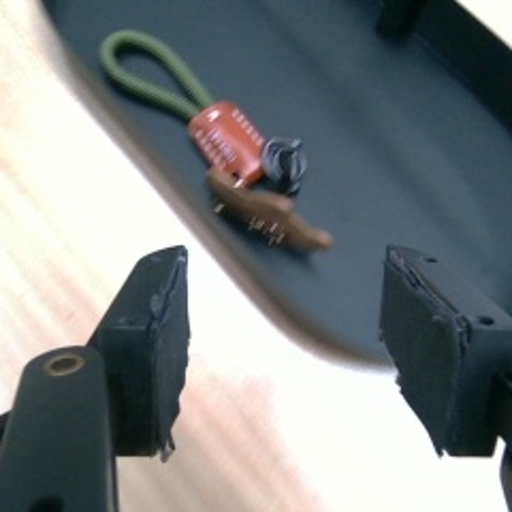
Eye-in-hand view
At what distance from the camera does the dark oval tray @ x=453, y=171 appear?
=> 22.1 cm
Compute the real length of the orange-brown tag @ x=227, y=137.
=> 4.4 cm
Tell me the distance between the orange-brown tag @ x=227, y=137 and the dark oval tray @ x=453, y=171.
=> 10.9 cm
